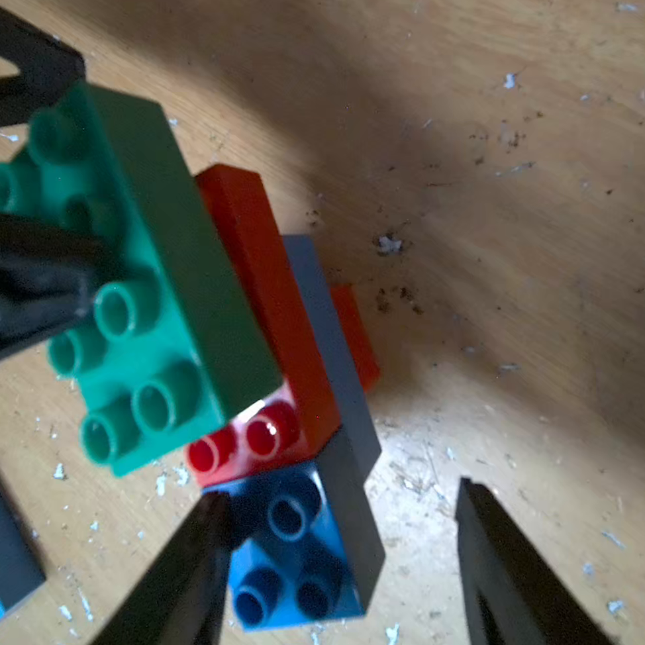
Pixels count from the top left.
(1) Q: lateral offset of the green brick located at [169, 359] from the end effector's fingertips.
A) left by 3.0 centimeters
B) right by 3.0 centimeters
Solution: A
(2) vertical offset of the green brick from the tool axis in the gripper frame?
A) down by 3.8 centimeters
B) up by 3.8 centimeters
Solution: B
